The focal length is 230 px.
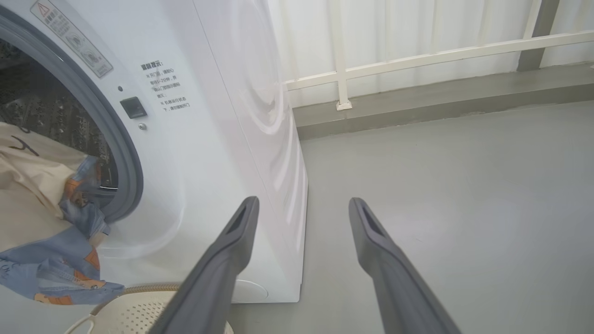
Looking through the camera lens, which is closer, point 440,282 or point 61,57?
point 61,57

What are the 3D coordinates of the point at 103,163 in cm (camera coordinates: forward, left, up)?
(35.3, 30.7, 3.2)

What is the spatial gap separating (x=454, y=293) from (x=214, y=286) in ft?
1.831

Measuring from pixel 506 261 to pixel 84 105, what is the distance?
2.571ft

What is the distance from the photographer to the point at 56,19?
0.204 meters

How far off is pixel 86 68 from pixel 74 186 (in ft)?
0.605

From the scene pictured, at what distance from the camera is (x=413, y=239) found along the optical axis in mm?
579

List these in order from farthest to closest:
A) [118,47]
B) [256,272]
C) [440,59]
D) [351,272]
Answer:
[440,59]
[351,272]
[256,272]
[118,47]

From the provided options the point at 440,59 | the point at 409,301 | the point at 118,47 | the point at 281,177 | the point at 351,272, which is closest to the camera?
the point at 409,301

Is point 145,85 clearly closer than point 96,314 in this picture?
Yes

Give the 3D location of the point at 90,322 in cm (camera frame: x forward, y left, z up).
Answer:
(42.9, 40.9, -27.5)

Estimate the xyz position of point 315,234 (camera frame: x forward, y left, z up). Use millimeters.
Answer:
(665, -52, -145)

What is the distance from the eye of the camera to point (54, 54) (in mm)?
224

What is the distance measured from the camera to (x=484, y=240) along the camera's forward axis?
53.0cm

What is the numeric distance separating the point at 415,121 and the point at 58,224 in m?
1.195

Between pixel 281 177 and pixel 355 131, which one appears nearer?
pixel 281 177

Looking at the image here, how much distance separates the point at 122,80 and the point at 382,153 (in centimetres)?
86.3

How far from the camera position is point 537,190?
1.983 ft

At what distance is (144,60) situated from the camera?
20.6 cm

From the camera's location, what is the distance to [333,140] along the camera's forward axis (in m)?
1.093

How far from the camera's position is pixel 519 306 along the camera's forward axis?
0.408 m

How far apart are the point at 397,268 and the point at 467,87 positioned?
1356mm

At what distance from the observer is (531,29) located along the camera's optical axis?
908mm
